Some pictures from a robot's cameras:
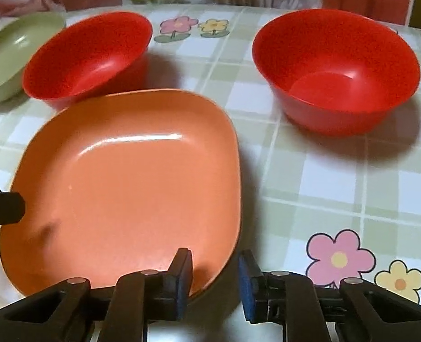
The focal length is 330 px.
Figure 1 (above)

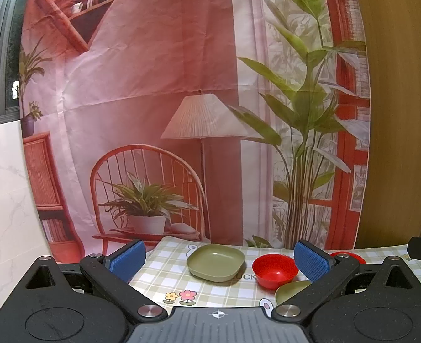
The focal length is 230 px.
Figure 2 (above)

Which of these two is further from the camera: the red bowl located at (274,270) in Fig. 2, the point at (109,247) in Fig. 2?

the point at (109,247) in Fig. 2

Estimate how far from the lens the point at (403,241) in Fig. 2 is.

around 613 millimetres

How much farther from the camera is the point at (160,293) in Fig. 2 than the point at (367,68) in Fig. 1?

274 millimetres

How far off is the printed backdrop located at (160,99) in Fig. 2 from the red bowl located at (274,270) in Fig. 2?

around 564 millimetres

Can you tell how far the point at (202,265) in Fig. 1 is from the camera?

around 171 millimetres

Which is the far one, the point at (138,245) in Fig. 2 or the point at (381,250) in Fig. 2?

the point at (381,250) in Fig. 2

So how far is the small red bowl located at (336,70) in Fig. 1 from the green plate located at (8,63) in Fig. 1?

around 375 millimetres

